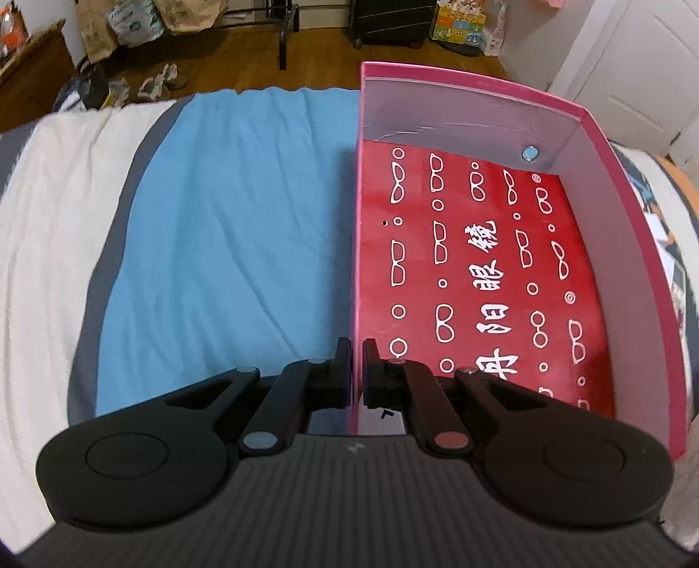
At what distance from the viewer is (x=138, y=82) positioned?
98.8 centimetres

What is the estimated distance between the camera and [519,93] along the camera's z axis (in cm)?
21.4

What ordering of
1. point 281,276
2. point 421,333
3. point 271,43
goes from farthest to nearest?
point 271,43, point 281,276, point 421,333

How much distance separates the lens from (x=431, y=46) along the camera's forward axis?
127.1 cm

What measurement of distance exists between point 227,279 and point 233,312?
0.03 metres

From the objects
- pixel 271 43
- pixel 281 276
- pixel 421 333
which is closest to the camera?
pixel 421 333

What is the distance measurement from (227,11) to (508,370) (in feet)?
5.59

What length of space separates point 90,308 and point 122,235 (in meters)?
0.07

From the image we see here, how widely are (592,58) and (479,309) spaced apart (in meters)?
1.34

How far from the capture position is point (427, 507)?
4.1 cm

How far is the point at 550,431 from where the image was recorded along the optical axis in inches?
2.13

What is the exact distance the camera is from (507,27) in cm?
114.3

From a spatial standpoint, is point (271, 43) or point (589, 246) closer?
point (589, 246)

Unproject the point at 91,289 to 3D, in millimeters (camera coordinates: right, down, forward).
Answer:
(-229, 17, 221)

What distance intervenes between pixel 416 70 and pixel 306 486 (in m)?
0.25

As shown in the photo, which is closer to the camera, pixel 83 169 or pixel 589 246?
pixel 589 246

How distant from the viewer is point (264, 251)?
25.1 cm

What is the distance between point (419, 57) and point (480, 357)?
56.43 inches

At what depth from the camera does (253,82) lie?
3.344 feet

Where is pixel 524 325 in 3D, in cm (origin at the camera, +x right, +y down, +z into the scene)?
(12.6, 4.0, 21.2)

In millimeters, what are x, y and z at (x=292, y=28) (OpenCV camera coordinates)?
(-277, -1146, 1214)

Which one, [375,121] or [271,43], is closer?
[375,121]

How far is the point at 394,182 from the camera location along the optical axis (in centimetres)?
25.5
